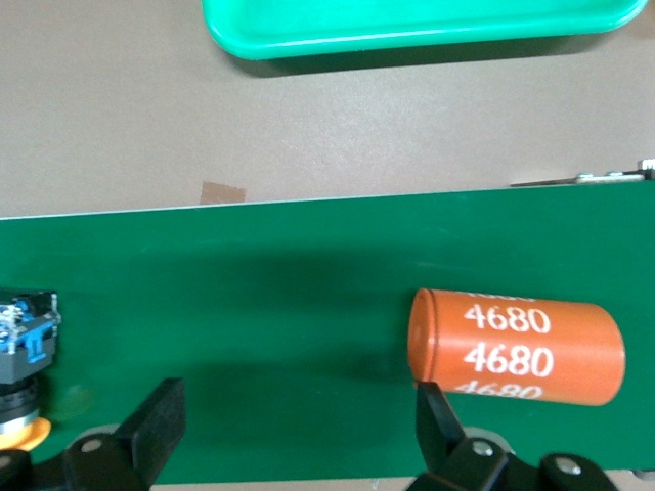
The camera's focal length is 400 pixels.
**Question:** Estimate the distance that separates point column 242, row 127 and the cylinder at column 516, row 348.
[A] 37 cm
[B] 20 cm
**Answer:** B

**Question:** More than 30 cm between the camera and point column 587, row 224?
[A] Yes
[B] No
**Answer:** B

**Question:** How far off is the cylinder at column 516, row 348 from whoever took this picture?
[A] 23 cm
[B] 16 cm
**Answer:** B

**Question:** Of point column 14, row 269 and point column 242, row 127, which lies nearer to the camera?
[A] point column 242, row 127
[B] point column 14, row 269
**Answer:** B

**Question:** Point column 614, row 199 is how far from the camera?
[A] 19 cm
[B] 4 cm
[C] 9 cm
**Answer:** A

